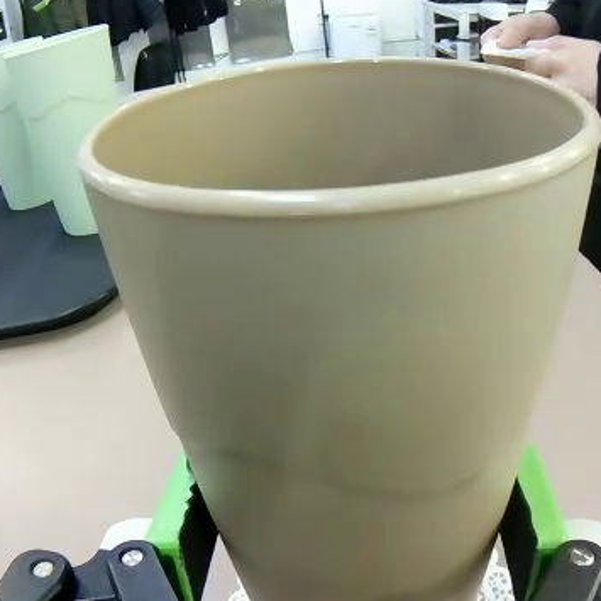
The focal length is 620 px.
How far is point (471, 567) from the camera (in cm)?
11.6
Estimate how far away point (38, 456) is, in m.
0.266
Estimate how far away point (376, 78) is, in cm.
12.0
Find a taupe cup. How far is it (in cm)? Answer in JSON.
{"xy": [339, 239], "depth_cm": 6.2}
